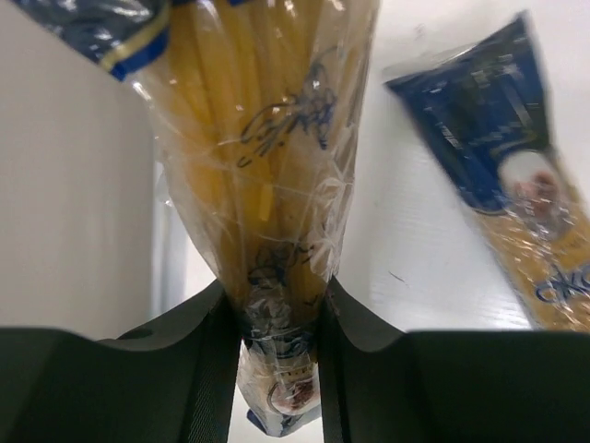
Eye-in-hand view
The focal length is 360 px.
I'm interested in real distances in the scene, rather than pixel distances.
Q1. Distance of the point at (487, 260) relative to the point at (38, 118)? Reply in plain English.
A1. My estimate is 31.9 centimeters.

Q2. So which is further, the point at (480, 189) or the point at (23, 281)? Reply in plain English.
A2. It's the point at (23, 281).

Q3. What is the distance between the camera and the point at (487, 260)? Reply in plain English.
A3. Around 25.5 centimeters.

